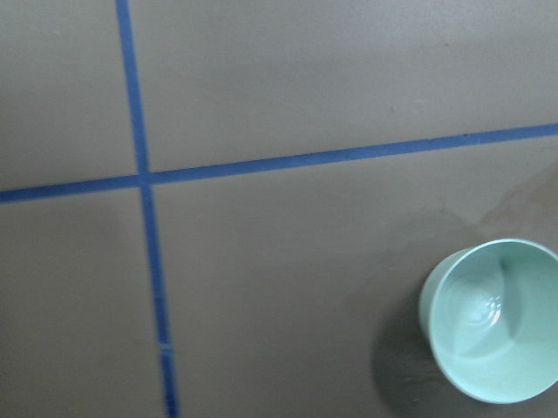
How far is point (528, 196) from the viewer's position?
34.1 centimetres

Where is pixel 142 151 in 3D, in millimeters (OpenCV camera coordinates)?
(-106, -47, 314)

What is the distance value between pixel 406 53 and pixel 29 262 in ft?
1.11

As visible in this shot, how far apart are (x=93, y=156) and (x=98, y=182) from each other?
20mm

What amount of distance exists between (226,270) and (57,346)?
139mm

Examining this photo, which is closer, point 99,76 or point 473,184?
point 99,76

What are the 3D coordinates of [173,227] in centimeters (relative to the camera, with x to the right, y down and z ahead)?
(-8.2, 1.3, 31.6)

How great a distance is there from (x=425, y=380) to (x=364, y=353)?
0.06m

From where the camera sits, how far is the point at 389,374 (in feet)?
1.09

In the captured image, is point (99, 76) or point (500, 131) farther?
point (500, 131)

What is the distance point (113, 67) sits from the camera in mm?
312

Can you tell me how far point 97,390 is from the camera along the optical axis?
311 mm

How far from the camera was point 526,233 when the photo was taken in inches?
13.44

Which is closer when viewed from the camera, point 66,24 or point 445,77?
point 66,24

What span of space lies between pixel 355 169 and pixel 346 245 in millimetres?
62

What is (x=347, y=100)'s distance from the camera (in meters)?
0.33

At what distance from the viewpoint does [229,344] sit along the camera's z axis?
1.051 feet

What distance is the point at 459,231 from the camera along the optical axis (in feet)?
1.10

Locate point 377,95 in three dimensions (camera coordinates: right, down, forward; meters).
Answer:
(0.080, -0.095, 0.330)

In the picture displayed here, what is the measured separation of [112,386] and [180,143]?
0.20 metres

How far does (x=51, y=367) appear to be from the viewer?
0.31 metres
